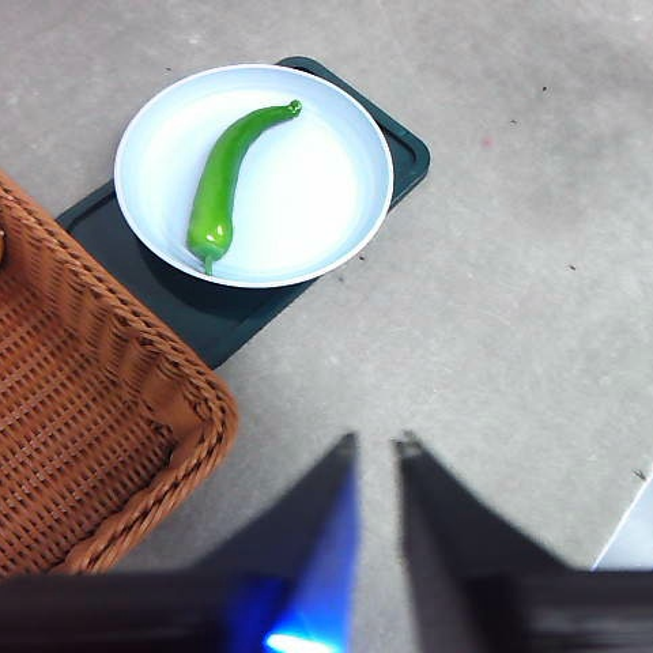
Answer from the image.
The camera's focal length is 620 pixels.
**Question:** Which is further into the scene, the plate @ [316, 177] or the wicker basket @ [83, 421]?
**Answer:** the plate

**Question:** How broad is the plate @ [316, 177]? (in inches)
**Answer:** 8 in

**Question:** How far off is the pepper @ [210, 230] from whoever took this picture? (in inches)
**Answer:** 17 in

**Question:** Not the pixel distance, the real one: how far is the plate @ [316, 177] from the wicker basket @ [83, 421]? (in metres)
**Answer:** 0.25 m

